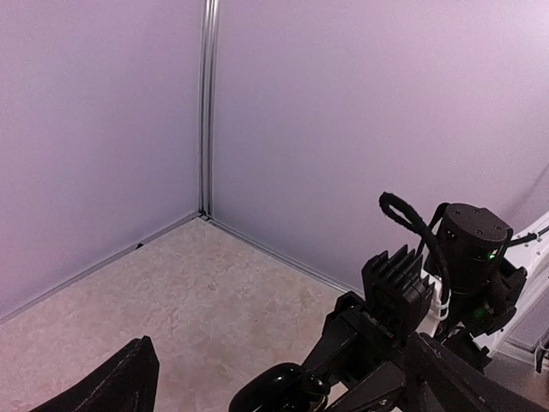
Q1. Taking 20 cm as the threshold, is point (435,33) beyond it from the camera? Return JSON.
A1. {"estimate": true}

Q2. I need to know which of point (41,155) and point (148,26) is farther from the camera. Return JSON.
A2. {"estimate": "point (148,26)"}

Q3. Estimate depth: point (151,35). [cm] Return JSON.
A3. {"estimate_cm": 56.9}

